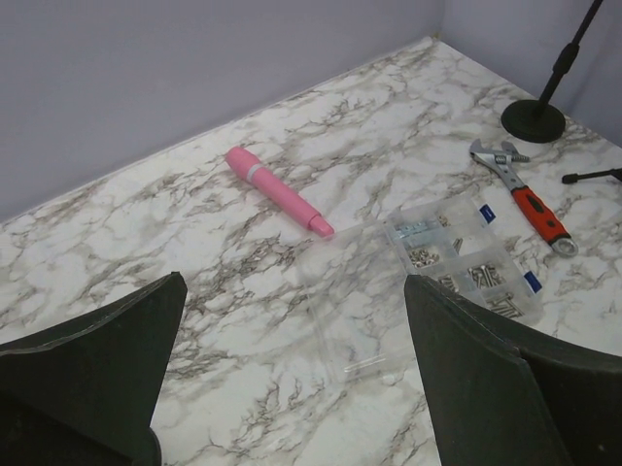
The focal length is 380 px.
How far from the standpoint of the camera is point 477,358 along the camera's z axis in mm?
87

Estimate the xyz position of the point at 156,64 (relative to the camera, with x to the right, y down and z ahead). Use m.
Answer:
(-0.253, -0.279, 0.608)

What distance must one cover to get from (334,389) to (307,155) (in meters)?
0.40

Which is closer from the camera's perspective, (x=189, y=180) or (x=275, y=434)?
(x=275, y=434)

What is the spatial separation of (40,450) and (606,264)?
0.66m

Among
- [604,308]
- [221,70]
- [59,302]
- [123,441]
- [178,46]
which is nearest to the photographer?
[123,441]

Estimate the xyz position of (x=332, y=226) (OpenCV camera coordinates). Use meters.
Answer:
(0.030, -0.017, 0.594)

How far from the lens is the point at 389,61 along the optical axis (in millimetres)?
846

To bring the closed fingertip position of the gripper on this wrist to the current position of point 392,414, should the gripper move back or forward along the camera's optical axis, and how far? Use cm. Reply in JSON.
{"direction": "forward", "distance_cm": 29.0}

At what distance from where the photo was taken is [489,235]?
0.56 metres

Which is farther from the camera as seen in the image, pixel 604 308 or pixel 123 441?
pixel 604 308

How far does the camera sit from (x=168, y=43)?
596 mm

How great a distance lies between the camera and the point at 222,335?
50.1 cm

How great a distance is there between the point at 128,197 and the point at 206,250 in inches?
7.48

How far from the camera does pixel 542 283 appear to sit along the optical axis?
1.718 ft

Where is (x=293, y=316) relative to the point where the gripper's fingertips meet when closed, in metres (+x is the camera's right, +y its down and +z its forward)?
(-0.020, 0.088, 0.362)

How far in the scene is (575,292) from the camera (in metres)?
0.51

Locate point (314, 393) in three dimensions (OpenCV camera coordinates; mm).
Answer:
(1, 187, 455)

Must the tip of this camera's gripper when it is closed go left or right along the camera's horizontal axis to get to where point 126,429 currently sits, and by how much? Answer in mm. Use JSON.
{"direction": "left", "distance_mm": 45}

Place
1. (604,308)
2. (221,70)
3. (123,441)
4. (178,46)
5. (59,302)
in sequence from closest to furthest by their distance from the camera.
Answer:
(123,441) < (604,308) < (59,302) < (178,46) < (221,70)

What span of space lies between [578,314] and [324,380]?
0.35m

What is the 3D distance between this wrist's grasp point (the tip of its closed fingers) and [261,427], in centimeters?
35.3

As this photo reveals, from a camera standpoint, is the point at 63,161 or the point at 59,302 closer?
the point at 59,302

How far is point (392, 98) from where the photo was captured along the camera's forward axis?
30.31 inches

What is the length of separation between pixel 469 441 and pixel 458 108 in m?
0.76

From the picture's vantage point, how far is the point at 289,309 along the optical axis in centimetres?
51.8
